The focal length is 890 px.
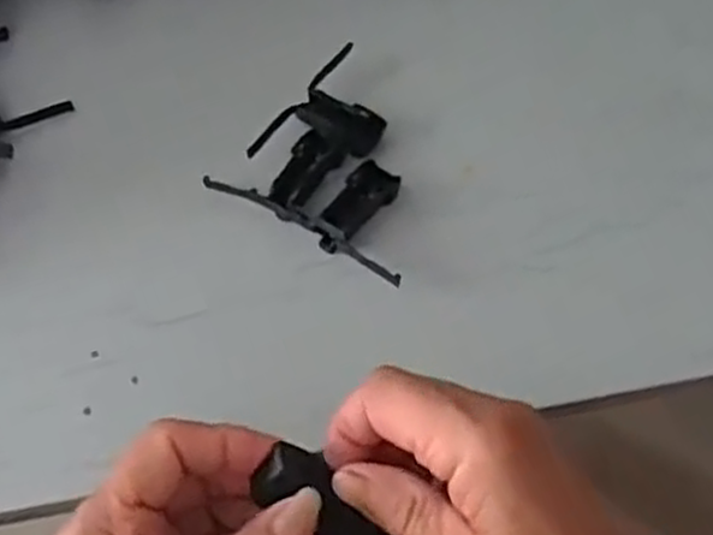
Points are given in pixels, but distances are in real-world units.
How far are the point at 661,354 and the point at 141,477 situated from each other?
23.0cm

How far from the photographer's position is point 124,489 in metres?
0.272

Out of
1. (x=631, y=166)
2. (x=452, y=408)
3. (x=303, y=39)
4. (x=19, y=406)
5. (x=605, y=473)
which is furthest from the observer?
(x=605, y=473)

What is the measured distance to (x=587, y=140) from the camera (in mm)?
435

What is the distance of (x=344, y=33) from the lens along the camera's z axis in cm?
47.2

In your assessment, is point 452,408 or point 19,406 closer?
point 452,408

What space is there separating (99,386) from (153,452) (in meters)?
0.118

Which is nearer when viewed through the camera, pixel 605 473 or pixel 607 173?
pixel 607 173

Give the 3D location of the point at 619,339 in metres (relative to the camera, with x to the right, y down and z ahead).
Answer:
(0.115, 0.032, 0.389)

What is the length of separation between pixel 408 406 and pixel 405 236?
5.60 inches

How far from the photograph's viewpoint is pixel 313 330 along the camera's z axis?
39.1 cm

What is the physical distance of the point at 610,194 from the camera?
0.418 m

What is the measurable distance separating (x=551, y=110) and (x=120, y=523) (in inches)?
11.44

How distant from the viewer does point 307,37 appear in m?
0.478

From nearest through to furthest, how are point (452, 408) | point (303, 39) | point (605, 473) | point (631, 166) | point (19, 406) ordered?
1. point (452, 408)
2. point (19, 406)
3. point (631, 166)
4. point (303, 39)
5. point (605, 473)

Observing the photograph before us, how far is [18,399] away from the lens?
0.390 meters

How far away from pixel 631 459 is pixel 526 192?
1.646 ft

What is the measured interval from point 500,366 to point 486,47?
184mm

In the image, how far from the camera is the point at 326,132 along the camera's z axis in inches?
17.34

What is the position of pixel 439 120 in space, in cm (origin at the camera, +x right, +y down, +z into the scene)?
(4.1, -7.3, 44.2)

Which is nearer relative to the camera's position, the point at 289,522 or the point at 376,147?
the point at 289,522

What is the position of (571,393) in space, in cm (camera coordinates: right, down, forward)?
(9.1, 5.3, 37.5)

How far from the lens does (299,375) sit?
1.247ft
